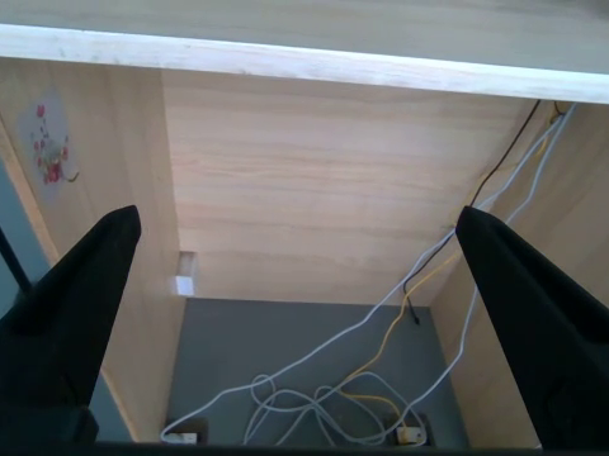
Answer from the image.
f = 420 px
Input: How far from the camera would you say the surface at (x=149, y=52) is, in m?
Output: Somewhere near 0.212 metres.
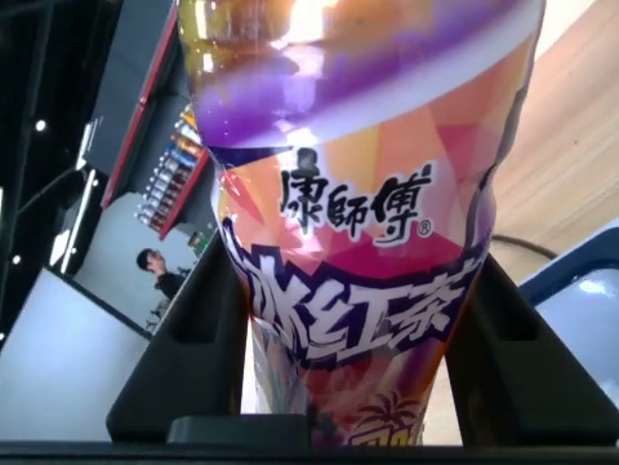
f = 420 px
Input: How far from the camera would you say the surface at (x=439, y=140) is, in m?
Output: Somewhere near 0.062 metres.
